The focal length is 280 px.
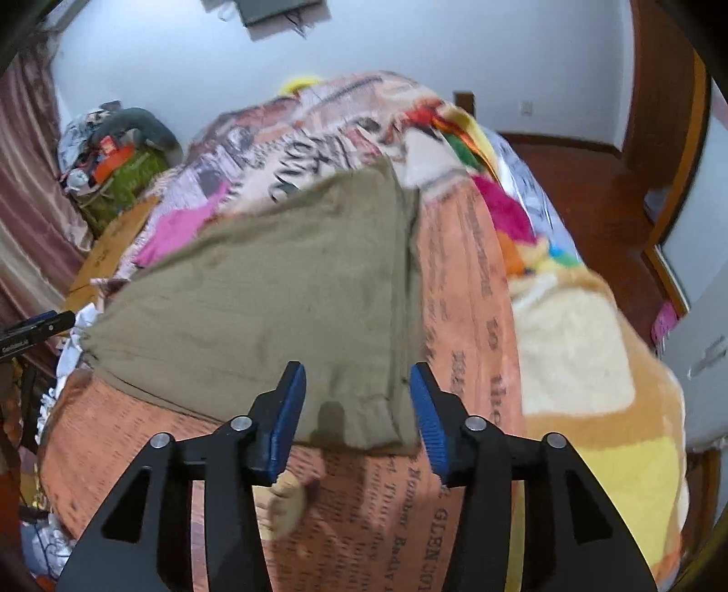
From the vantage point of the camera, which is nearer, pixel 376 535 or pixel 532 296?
pixel 376 535

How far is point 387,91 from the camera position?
48.2 cm

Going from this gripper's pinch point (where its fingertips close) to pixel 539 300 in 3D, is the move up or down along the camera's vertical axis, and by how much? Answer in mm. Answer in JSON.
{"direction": "up", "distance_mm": 38}

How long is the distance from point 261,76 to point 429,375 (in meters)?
1.661

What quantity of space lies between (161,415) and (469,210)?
33.9cm

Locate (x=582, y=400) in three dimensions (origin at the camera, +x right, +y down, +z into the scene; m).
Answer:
(0.153, 0.066, 0.135)

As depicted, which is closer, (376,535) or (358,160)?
(376,535)

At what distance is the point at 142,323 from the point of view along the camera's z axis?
0.624 ft

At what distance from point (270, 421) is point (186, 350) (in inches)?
5.69

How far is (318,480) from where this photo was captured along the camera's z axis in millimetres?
128

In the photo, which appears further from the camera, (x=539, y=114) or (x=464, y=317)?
(x=539, y=114)

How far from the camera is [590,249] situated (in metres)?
0.838

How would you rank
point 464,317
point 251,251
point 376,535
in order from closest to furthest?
point 376,535 < point 464,317 < point 251,251

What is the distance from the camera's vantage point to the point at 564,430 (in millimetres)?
129

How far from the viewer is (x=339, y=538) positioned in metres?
0.106

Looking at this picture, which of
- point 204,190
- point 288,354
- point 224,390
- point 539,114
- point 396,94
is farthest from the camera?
point 539,114

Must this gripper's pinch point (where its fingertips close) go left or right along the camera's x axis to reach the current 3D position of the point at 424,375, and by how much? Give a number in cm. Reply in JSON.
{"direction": "right", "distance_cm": 2.6}

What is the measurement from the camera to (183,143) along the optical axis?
133.2 centimetres

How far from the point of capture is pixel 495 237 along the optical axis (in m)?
0.250

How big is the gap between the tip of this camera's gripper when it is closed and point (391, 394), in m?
0.055

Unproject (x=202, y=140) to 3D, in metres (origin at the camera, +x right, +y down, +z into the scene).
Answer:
(-0.470, -0.497, 0.664)

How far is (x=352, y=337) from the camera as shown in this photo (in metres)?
0.201

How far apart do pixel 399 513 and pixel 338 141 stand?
495 mm

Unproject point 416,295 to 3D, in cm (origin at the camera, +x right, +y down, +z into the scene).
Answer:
(5.2, -0.6, 23.9)

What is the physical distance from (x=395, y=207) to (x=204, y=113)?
1.651 m

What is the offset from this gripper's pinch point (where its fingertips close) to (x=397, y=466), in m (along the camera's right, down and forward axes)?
(0.023, 0.059, 0.013)

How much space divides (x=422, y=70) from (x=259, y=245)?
147.4 cm
